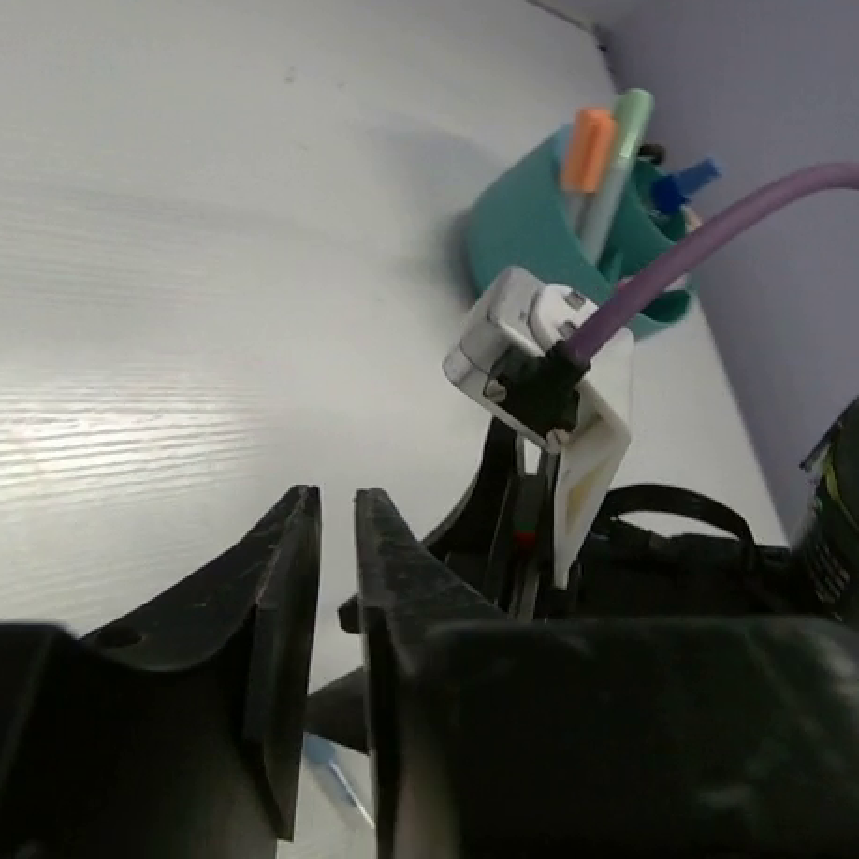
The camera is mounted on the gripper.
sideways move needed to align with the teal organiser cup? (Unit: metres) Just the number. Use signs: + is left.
-0.105

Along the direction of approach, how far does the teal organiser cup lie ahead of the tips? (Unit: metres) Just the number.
0.297

